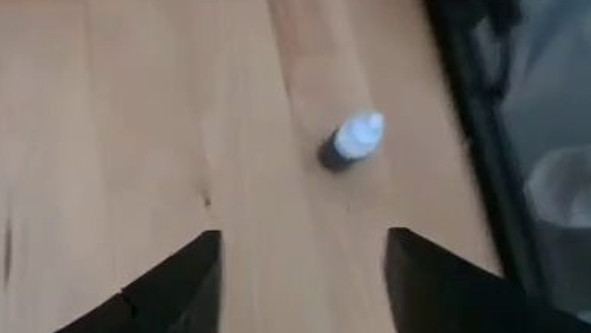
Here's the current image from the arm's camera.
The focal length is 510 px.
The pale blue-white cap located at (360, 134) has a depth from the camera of 0.22 m.
